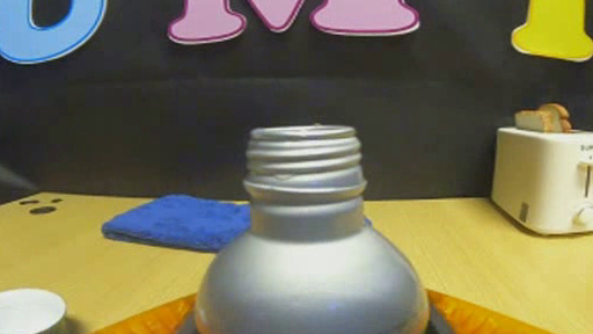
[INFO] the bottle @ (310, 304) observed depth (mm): 79
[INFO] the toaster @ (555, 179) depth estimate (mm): 359
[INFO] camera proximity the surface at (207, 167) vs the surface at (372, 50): surface at (372, 50)
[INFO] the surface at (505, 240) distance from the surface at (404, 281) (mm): 375
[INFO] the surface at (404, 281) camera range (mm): 92
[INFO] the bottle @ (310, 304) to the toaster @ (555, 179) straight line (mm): 435
